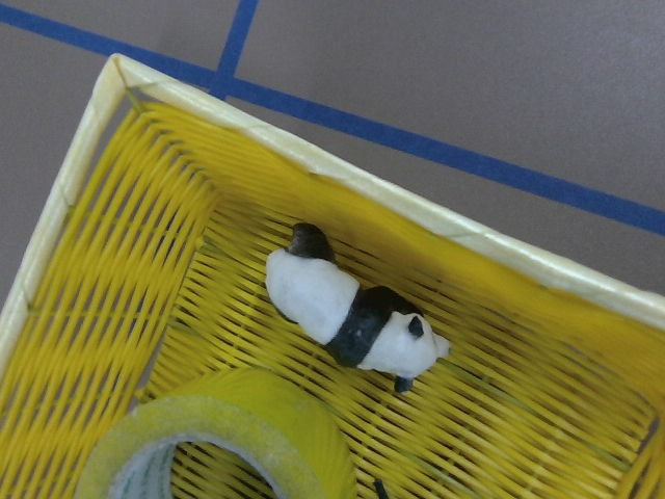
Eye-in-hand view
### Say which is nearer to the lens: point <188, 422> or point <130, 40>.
point <188, 422>

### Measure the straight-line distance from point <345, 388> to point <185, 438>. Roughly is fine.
~8 cm

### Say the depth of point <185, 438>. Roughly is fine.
~19 cm

